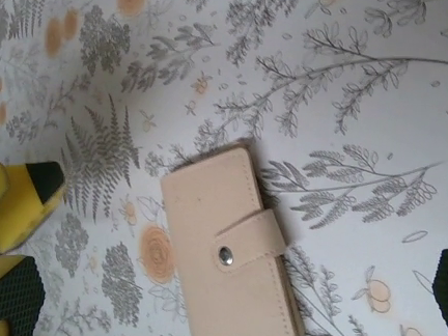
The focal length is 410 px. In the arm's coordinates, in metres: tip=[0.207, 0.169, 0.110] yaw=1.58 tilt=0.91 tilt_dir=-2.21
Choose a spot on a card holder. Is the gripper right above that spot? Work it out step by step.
Card holder: pixel (230, 268)
Going straight down, the gripper lands at: (410, 212)
Error right in the image ~ -0.085 m
Error up in the image ~ -0.035 m
Image right, in the arm's axes = (cos(yaw), sin(yaw)) = (cos(1.58), sin(1.58)) = (-0.009, 1.000)
Image up, in the arm's axes = (-sin(yaw), cos(yaw)) = (-1.000, -0.009)
Move = error right * image right + error up * image up = -0.085 * (-0.009, 1.000) + (-0.035) * (-1.000, -0.009) = (0.036, -0.085) m
Target = tip + move = (0.207, 0.169) + (0.036, -0.085) = (0.243, 0.084) m
Length of the move = sqrt(0.036**2 + (-0.085)**2) = 0.092 m
Lined up (within 0.02 m)? 0.092 >= 0.02, so no
